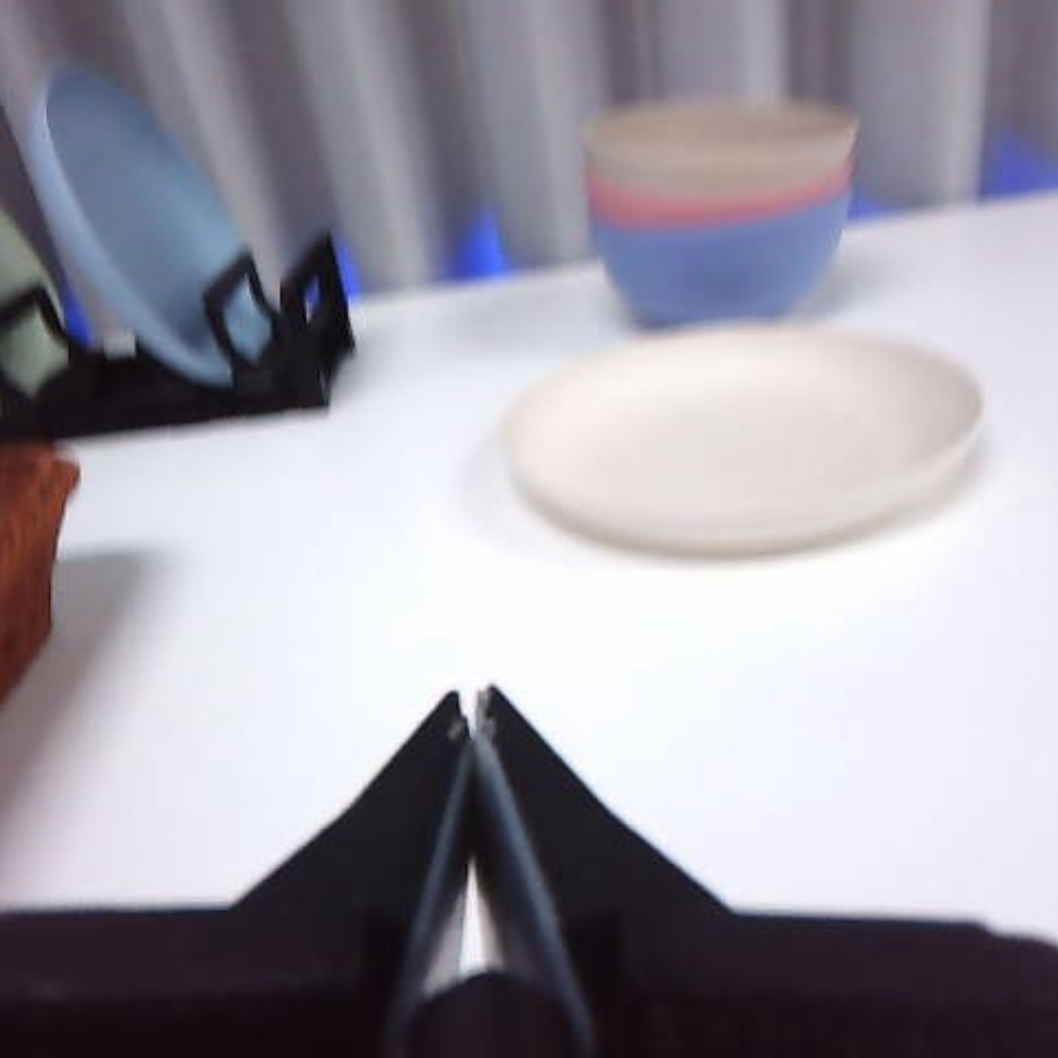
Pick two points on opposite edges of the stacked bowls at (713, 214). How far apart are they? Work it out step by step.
Real size ~ 14.1 cm
Edge pixels: (589, 214), (847, 214)
Size in the image = 847 - 589 = 258 px
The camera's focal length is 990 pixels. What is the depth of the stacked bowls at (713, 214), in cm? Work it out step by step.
Distance = focal length * real size / size in the image = 990 * 14.1 / 258 = 54.1 cm
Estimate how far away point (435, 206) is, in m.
0.767
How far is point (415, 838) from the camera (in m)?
0.090
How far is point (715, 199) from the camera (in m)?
0.513
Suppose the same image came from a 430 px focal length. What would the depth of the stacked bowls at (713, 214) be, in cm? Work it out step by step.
Distance = focal length * real size / size in the image = 430 * 14.1 / 258 = 23.5 cm
